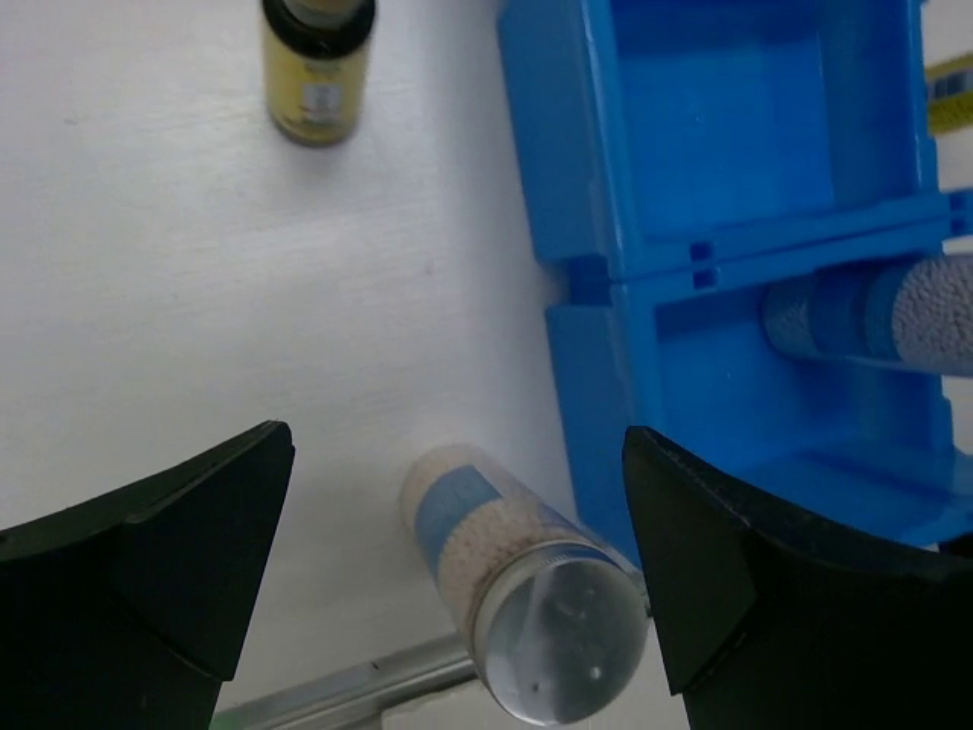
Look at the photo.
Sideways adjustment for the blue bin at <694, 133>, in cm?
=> right by 13.1 cm
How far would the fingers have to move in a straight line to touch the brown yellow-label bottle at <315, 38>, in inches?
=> about 5.3 in
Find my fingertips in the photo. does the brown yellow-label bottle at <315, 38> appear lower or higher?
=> higher
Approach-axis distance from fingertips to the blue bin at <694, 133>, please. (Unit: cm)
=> about 24.5 cm
